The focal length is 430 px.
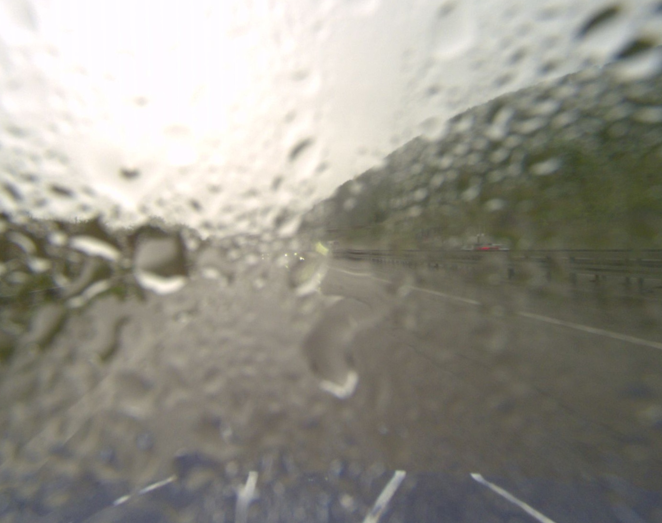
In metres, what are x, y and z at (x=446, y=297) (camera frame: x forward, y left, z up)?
(14.56, -3.37, -1.12)

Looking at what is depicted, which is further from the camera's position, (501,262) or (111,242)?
(111,242)

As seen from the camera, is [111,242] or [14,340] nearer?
[14,340]

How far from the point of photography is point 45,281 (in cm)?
1654

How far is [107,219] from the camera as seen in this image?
4843 centimetres

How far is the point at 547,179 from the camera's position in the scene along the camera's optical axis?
7887 cm

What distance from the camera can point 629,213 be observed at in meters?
50.0

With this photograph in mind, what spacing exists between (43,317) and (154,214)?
1603 inches

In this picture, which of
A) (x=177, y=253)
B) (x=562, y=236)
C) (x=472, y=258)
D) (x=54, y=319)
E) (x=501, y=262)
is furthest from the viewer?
(x=562, y=236)

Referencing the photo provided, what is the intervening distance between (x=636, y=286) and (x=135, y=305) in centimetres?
1616

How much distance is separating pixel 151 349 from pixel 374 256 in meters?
36.6

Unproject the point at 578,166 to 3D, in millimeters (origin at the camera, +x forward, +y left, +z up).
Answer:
(76855, -37691, 15038)

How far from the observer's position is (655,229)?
43.0 metres

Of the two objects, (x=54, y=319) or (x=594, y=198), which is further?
(x=594, y=198)

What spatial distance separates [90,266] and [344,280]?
570 inches

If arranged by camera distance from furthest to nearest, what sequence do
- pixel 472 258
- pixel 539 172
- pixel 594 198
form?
pixel 539 172, pixel 594 198, pixel 472 258

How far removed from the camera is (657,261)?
1355cm

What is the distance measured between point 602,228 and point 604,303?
38.6 meters

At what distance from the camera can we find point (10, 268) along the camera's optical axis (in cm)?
1550

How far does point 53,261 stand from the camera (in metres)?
19.7

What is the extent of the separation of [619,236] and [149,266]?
42999 mm

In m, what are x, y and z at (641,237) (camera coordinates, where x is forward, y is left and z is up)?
(43.64, -26.21, 2.15)

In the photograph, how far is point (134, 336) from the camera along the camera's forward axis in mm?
8179
